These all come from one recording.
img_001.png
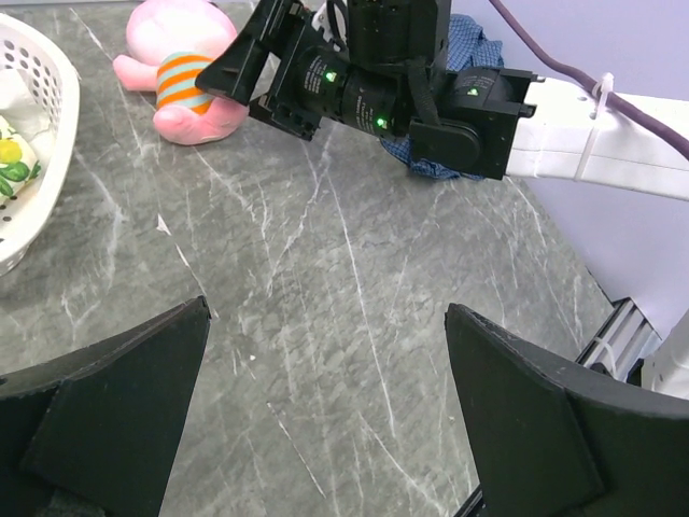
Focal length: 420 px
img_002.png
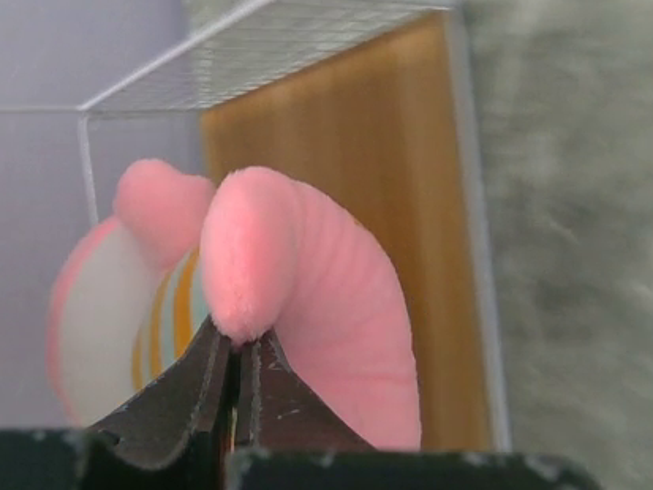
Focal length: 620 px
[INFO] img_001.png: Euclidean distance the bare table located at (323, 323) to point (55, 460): 15.5 inches
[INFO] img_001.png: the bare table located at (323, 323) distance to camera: 18.2 inches
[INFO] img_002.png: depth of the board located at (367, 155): 10.3 inches
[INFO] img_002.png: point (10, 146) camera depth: 13.2 inches
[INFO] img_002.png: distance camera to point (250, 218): 5.0 inches
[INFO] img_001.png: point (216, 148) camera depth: 19.2 inches
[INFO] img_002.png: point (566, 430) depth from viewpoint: 8.7 inches
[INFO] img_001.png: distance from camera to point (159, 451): 4.4 inches
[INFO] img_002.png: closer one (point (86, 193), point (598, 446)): point (598, 446)
